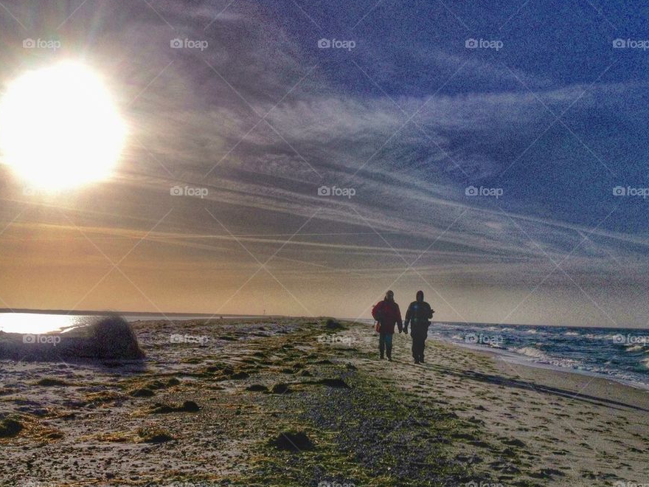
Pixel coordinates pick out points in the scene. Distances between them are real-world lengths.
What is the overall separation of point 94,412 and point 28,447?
2066 mm

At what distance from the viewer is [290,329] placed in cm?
3509

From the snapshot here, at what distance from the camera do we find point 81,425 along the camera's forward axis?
7999 millimetres

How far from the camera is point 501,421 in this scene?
31.7 ft

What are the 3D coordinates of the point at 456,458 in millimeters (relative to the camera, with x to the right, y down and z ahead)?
(1746, 2857, 6914)

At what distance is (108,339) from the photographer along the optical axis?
16211mm

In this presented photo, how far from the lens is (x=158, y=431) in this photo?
7507mm

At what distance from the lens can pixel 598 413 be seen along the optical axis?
1217 centimetres

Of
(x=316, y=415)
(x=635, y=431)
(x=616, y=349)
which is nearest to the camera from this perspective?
(x=316, y=415)

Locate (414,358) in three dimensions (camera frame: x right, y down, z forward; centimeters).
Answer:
(324, 415, 1863)

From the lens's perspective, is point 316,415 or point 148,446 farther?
point 316,415

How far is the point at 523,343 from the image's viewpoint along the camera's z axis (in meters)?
45.5

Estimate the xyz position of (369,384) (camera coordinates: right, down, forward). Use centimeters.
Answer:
(105, 335, 1228)

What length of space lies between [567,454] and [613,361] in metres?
27.8

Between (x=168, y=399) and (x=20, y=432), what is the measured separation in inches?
114

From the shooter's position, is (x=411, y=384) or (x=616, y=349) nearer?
(x=411, y=384)

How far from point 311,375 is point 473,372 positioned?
6.73m

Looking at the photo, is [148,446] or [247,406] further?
[247,406]

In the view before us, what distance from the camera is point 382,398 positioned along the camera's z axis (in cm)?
1055

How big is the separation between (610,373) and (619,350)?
1968 centimetres

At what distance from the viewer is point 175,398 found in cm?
1012

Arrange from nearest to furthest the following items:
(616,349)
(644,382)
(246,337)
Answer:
(644,382) → (246,337) → (616,349)

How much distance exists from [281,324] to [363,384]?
30.1m
